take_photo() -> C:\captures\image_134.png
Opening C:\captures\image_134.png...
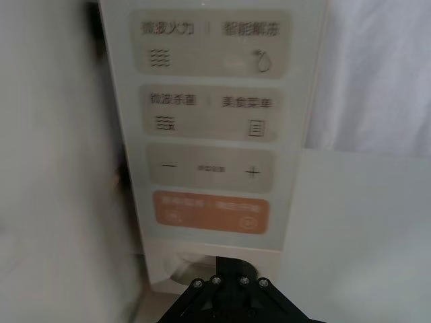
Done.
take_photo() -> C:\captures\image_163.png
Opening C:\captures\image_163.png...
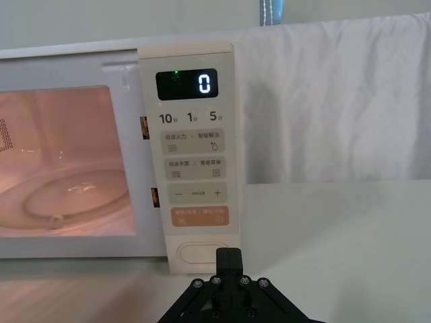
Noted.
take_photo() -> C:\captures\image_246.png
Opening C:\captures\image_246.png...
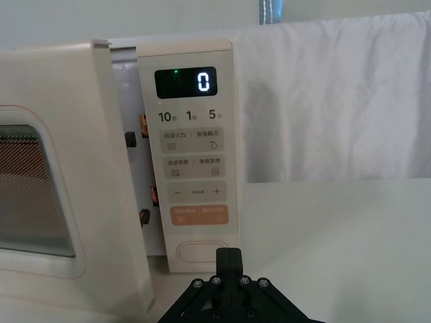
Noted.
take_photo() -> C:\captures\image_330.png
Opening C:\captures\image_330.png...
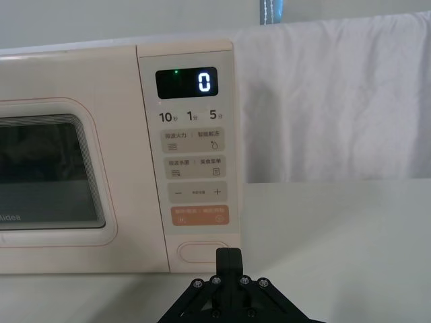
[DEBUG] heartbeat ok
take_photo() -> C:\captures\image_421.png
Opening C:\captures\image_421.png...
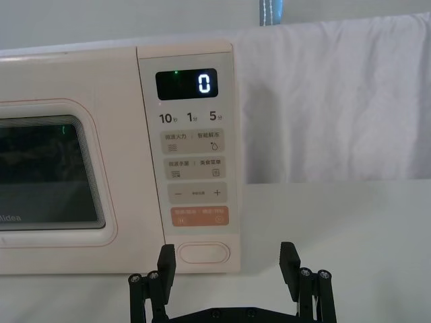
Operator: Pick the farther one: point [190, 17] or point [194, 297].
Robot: point [190, 17]
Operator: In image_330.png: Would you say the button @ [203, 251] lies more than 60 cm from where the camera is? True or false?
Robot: false
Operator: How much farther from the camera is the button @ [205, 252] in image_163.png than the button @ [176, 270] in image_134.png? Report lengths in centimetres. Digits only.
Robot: 12
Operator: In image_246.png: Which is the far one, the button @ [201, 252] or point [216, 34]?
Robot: point [216, 34]
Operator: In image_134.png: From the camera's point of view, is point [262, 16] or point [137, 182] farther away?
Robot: point [137, 182]
